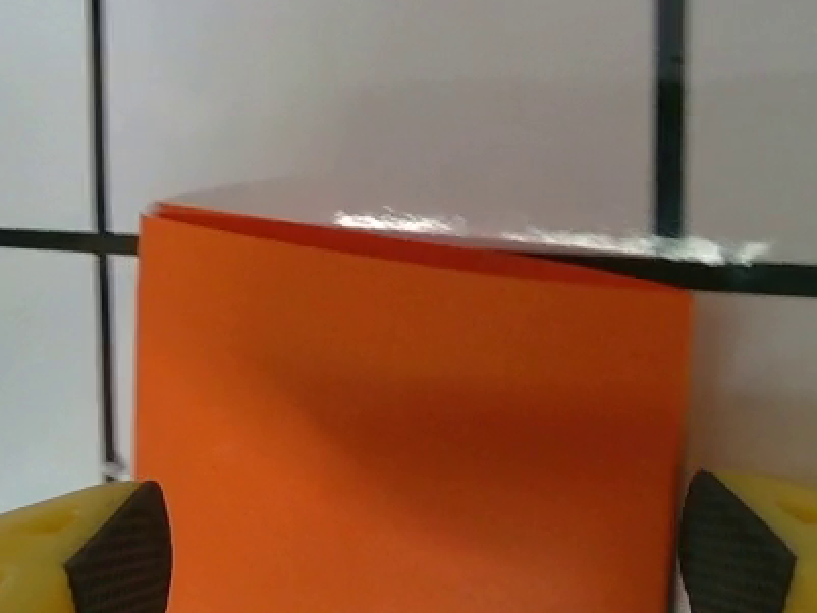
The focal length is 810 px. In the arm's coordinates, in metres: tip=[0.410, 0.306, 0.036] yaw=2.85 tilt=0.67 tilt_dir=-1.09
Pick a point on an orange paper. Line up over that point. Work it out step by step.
Orange paper: at (410, 442)
Spot straight below the gripper: (486, 475)
Gap right in the picture ≈ -0.010 m
Gap up in the picture ≈ 0.003 m
Picture right, in the arm's axes = (cos(yaw), sin(yaw)) = (cos(2.85), sin(2.85)) = (-0.958, 0.287)
Picture up, in the arm's axes = (-sin(yaw), cos(yaw)) = (-0.287, -0.958)
Move = gap right × picture right + gap up × picture up = -0.010 × (-0.958, 0.287) + 0.003 × (-0.287, -0.958) = (0.009, -0.006) m
Target = tip + move = (0.410, 0.306) + (0.009, -0.006) = (0.419, 0.300) m
Distance to move = √(0.009² + (-0.006)²) = 0.011 m
Already lined up (within 0.02 m)? 0.011 < 0.02, so yes
